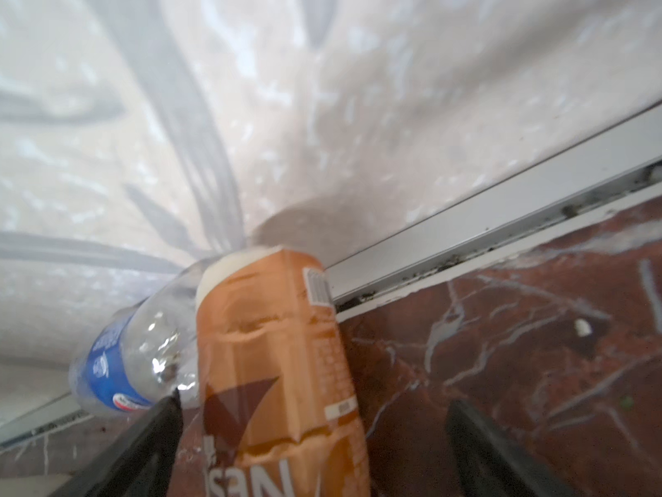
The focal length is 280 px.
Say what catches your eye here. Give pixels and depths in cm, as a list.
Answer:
- brown-label bottle [275,365]: 8.1 cm

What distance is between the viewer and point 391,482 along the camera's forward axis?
108 mm

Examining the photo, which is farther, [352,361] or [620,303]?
[352,361]

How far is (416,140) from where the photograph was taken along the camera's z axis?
0.122m

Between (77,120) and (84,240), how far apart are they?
66mm

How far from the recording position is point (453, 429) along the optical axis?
0.092 meters

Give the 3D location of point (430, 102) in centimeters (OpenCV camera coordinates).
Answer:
(3.7, -5.2, 11.0)

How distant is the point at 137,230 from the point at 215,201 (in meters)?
0.044

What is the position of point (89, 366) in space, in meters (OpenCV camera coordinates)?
(-0.137, 0.062, 0.147)

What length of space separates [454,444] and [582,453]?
0.036 metres

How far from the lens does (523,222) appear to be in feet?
0.428

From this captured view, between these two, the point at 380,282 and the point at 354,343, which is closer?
the point at 354,343

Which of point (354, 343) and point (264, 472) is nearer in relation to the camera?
point (264, 472)

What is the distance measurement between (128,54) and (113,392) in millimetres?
150

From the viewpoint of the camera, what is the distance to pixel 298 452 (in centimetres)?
7.4

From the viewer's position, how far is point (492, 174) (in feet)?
0.474

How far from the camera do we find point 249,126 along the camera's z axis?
0.338ft

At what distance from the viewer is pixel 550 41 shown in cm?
10.2
